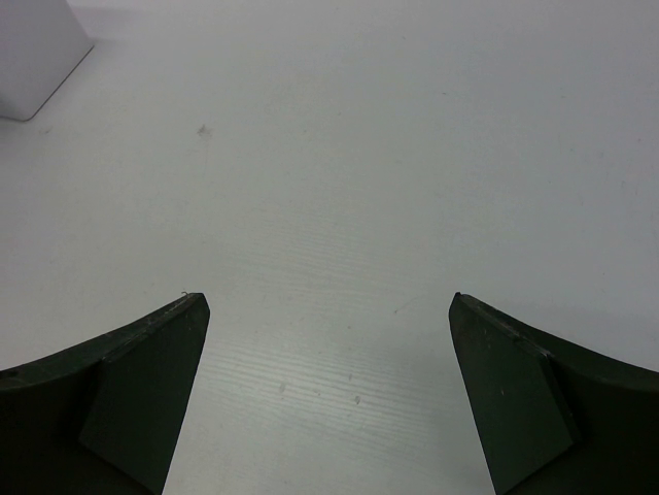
A straight line from the box at [32, 52] to point [511, 136] would be 512 millimeters long.
In this image, the depth of point [409, 428] is roughly 258 millimeters.
From the lens, the box at [32, 52] is about 444 millimeters away.
Measured from the camera, point [511, 136] is 361 millimeters away.
Point [330, 476] has a depth from the camera of 251 millimeters.
Point [180, 35] is at a depth of 509 millimeters.
